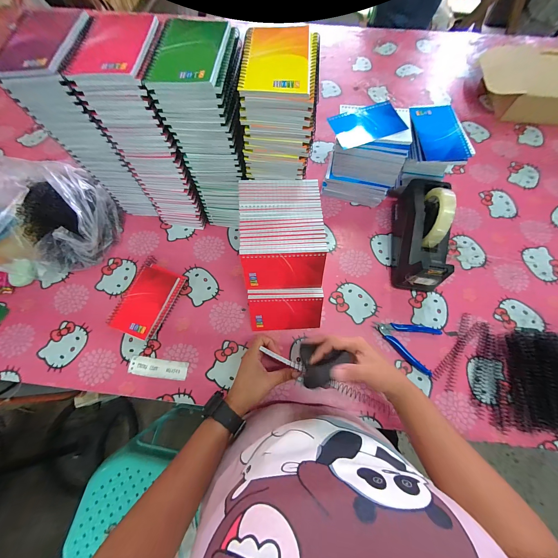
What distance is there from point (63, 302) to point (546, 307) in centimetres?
96.5

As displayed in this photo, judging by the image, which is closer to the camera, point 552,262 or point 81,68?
point 81,68

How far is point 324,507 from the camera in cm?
17.6

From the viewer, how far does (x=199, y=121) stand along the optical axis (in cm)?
31.8

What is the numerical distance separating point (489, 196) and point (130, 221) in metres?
0.845

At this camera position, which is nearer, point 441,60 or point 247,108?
point 247,108

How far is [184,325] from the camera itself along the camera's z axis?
46.0 cm

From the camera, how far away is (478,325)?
17.71 inches

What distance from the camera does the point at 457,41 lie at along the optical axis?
807mm

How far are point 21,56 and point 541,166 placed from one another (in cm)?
102.8

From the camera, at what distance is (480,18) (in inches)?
60.70

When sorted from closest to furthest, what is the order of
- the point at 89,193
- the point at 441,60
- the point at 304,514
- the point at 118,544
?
the point at 304,514 → the point at 118,544 → the point at 89,193 → the point at 441,60

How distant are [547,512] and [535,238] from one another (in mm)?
1315

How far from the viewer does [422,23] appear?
138.2 centimetres

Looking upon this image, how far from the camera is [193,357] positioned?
1.430 ft

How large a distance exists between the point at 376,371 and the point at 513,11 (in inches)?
92.92

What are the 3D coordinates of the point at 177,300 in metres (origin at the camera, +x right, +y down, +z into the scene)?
(-0.204, 0.042, 0.472)

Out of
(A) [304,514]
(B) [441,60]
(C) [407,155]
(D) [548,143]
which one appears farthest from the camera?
(B) [441,60]

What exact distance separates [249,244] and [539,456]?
1648mm

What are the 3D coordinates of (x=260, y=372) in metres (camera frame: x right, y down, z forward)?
(-0.028, 0.144, 0.363)

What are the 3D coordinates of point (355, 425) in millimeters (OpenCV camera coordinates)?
(103, 197, 317)

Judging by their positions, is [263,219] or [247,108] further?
[263,219]

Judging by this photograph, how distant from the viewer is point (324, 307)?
18.43 inches
